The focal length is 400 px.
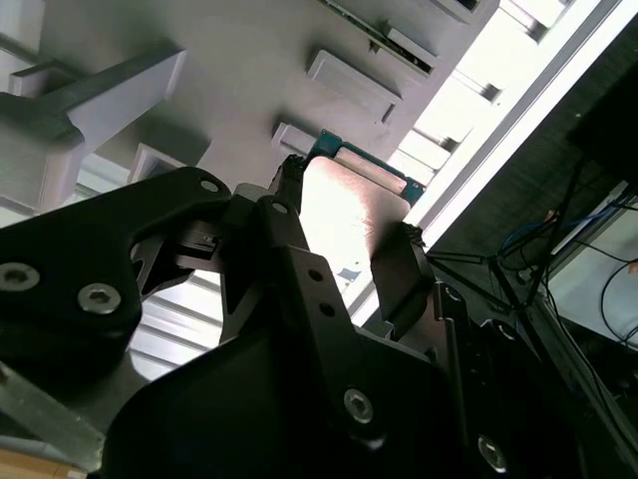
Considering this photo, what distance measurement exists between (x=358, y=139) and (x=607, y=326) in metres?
1.50

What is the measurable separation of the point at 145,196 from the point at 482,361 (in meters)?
0.09

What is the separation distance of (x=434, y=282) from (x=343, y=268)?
0.150 ft

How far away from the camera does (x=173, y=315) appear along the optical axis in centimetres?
36.1

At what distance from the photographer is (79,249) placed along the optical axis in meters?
0.07

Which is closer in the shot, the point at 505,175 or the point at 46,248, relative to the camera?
the point at 46,248

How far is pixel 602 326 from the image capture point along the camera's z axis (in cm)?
133.7

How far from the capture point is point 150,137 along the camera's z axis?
0.26 meters

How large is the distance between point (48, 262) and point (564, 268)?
54.72 inches

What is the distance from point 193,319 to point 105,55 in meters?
0.23

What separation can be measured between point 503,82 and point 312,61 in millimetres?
119

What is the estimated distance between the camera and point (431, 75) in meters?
0.23

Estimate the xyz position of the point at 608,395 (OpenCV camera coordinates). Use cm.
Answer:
(71.2, 38.6, 95.5)

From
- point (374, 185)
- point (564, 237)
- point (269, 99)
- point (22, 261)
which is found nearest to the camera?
point (22, 261)

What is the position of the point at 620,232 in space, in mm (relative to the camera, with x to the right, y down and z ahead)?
(868, -16, 1119)

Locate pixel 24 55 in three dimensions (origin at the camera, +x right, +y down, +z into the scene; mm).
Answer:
(-179, -111, 239)

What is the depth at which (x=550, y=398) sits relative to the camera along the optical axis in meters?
0.09

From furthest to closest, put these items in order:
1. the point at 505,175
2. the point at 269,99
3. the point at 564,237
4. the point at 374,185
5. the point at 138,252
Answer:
the point at 505,175
the point at 564,237
the point at 269,99
the point at 374,185
the point at 138,252

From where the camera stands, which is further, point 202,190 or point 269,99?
point 269,99

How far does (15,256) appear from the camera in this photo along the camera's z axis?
63 millimetres

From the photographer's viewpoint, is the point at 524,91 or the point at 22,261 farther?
the point at 524,91

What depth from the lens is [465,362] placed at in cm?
8.6

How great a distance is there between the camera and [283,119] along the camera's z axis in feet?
0.82
